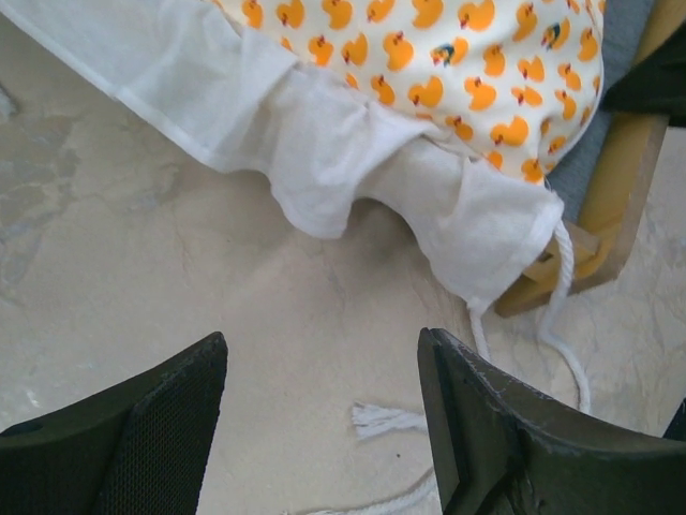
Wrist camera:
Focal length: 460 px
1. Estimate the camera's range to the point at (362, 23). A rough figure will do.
9 inches
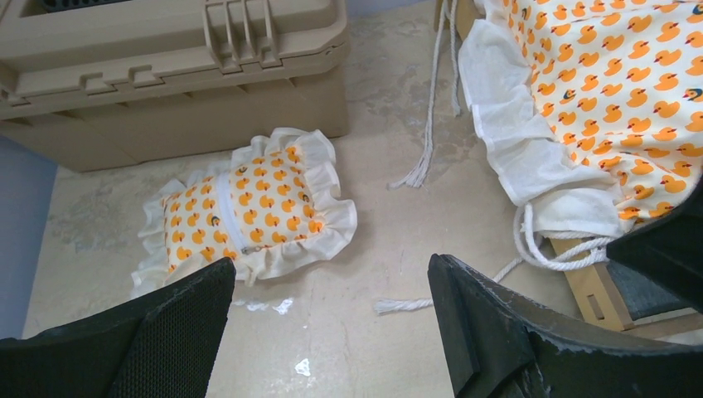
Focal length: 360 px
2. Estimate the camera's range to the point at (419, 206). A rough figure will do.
18 inches
